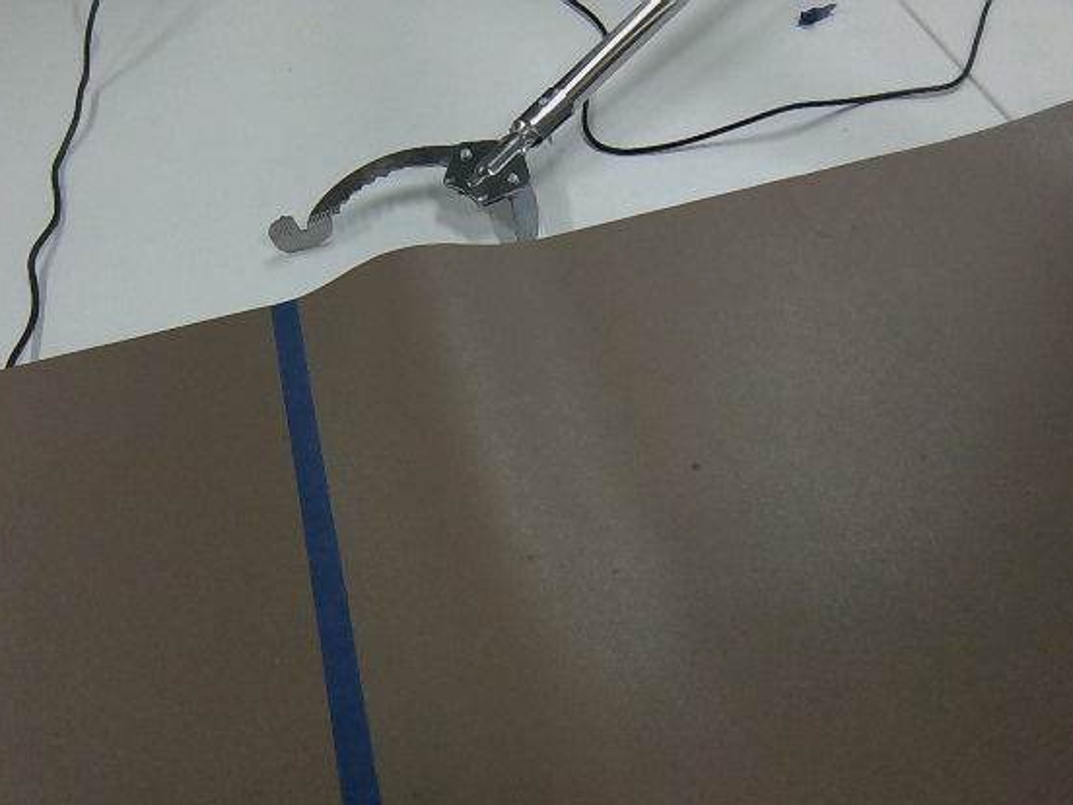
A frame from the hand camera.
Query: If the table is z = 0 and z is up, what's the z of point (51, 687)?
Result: 10.7 cm
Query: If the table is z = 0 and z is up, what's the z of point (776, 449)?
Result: 10.8 cm
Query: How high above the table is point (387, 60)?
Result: 0.0 cm
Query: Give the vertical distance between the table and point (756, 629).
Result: 10.8 cm
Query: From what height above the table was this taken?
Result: 35.7 cm
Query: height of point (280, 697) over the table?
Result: 10.8 cm
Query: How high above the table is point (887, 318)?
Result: 10.9 cm
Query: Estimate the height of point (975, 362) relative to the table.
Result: 10.9 cm
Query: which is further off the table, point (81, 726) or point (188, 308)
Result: point (81, 726)
